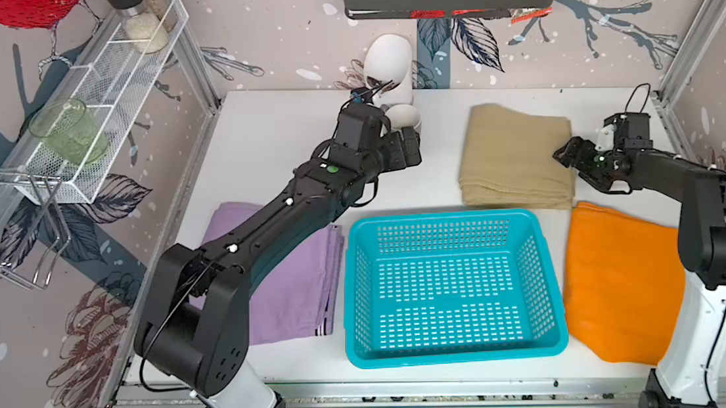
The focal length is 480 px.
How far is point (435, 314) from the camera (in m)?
0.88
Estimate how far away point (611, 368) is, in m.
0.81
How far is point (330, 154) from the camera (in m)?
0.69
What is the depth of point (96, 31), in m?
0.86
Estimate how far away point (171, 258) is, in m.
0.47
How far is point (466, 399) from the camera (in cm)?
81.0
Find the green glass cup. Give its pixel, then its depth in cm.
(67, 126), 70.6 cm
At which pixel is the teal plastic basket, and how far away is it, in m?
(418, 295), 0.904 m
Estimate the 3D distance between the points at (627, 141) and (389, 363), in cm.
55.3
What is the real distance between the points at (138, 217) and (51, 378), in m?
0.30
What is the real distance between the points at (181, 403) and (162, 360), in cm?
45.9
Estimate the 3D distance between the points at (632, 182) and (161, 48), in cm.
86.3
